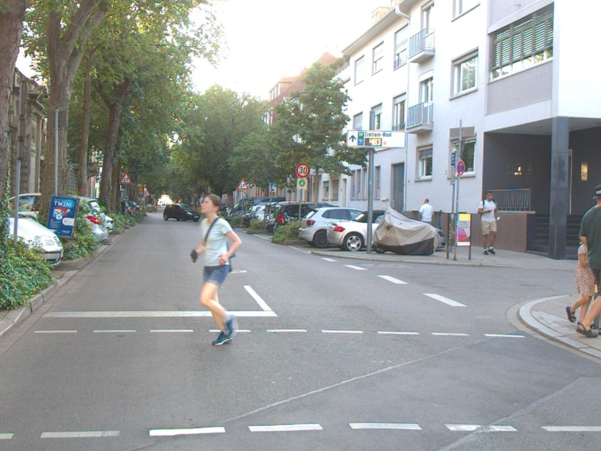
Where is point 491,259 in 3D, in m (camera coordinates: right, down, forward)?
(5.26, 0.90, 22.01)

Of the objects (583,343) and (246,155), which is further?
(246,155)

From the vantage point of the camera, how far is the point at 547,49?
81.5 feet

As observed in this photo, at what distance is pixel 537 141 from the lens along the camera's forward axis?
2920cm

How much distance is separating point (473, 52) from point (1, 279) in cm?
2385

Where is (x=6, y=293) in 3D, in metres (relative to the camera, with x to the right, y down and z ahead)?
(-3.78, 0.83, 9.96)

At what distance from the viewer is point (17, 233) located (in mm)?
13023

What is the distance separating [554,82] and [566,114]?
1.09 meters

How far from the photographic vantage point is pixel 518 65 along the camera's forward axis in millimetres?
27081

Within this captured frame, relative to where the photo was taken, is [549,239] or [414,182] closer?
[549,239]

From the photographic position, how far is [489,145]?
28997 mm

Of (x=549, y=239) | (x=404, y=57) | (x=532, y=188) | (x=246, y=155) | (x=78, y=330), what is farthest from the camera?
(x=246, y=155)

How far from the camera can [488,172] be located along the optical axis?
1142 inches

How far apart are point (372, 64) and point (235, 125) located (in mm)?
21707

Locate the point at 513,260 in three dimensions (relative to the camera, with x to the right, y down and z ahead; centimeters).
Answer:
(588, 92, 2214)

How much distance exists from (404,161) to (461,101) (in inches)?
324

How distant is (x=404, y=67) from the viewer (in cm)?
3882

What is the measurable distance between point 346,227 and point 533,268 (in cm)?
753

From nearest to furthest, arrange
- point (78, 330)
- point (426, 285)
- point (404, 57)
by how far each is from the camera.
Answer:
point (78, 330), point (426, 285), point (404, 57)

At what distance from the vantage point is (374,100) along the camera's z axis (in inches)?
1728

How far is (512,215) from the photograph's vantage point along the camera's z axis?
26.6m

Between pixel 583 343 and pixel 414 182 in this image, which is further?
pixel 414 182

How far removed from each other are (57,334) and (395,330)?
3955mm
